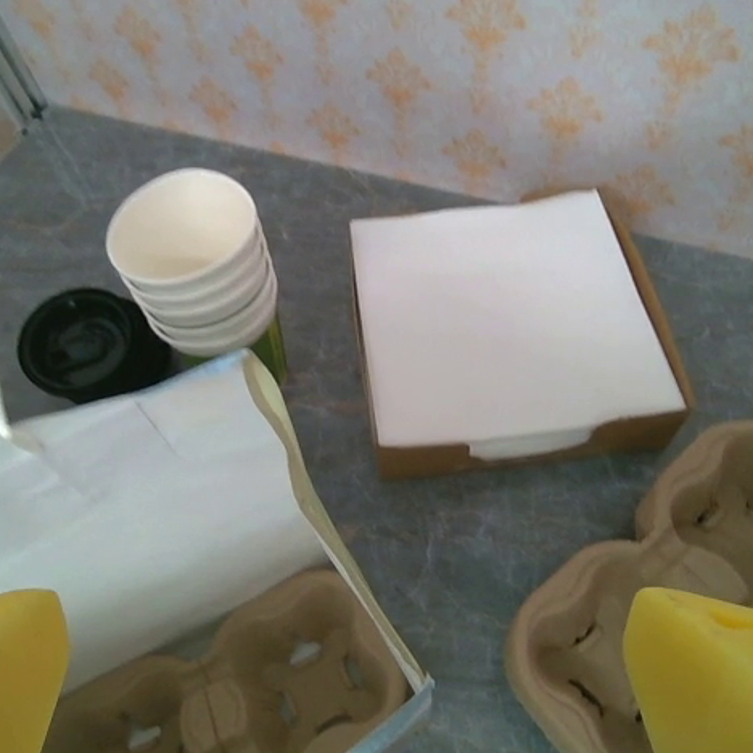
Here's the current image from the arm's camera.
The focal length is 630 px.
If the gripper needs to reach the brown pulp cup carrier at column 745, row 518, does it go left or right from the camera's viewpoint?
right

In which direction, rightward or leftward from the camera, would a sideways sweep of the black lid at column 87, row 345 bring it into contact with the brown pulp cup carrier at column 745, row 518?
rightward

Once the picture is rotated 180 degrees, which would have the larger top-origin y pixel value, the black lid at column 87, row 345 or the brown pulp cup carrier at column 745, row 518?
the black lid

